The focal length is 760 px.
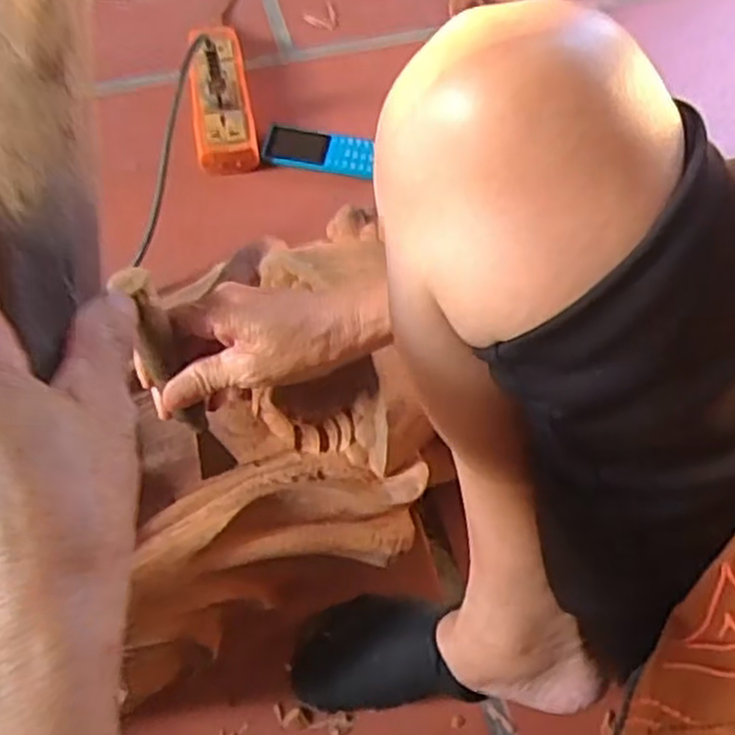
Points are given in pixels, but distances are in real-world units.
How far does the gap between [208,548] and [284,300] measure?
6.74 inches

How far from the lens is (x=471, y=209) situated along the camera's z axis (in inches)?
10.91

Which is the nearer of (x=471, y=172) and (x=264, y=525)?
(x=471, y=172)

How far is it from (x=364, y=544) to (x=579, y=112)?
34.6 cm

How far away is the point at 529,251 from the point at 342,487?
273 millimetres

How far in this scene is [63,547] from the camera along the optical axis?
199mm

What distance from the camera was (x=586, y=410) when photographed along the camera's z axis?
0.982ft

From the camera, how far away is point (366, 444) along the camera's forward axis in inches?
20.79

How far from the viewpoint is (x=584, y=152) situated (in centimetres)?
26.8

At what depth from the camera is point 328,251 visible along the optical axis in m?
0.557

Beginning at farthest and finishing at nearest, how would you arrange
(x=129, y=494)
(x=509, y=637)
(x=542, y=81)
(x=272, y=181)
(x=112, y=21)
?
1. (x=112, y=21)
2. (x=272, y=181)
3. (x=509, y=637)
4. (x=542, y=81)
5. (x=129, y=494)

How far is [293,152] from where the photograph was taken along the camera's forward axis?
0.858 meters

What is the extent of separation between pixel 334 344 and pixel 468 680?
25.6cm

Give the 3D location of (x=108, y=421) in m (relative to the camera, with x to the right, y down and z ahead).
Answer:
(-0.079, 0.016, 0.231)

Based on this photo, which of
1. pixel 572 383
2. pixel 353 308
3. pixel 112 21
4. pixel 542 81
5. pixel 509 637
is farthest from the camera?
pixel 112 21

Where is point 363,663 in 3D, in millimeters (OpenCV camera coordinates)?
(-3, 226, 584)

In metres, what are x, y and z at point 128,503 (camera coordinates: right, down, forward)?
(-0.068, 0.039, 0.216)

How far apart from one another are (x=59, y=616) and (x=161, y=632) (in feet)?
1.063

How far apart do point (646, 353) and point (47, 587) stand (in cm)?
22.0

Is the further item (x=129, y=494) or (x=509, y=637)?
(x=509, y=637)

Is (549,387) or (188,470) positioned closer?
(549,387)

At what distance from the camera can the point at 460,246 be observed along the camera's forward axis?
28.4cm

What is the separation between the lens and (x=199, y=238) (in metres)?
0.823
